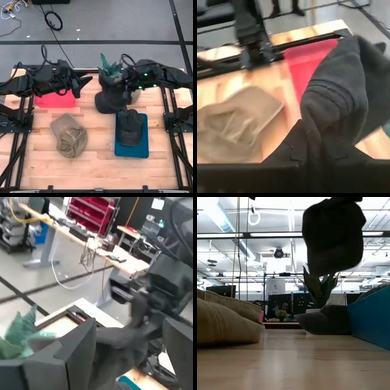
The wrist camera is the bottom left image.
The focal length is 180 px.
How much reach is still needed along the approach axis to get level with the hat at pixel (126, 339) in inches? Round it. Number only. 4
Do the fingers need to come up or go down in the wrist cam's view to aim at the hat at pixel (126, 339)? down
